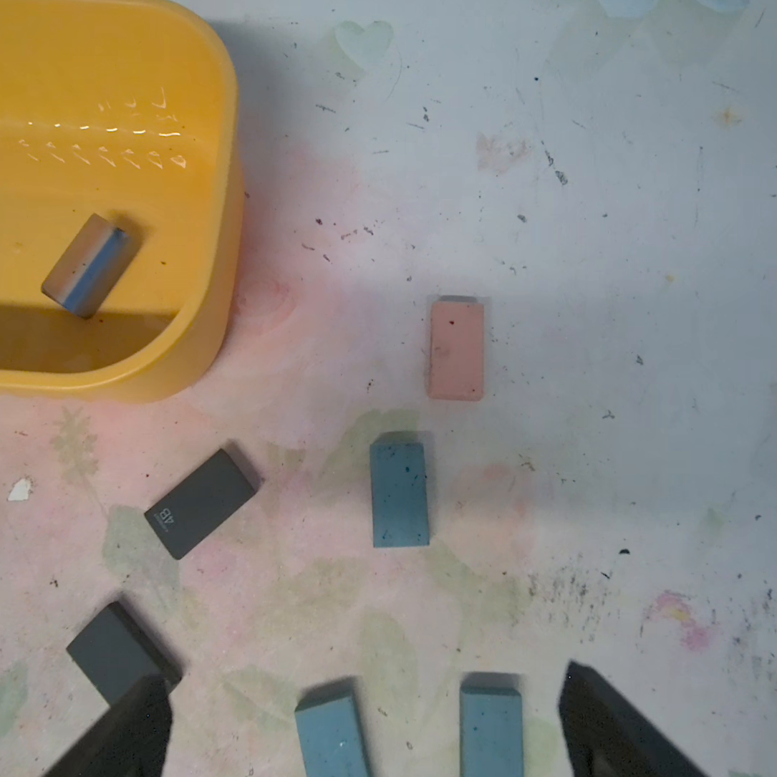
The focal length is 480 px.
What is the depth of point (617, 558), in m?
0.223
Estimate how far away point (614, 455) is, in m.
0.233
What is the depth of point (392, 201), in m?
0.261
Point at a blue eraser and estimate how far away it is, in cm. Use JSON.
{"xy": [493, 708], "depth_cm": 20.3}
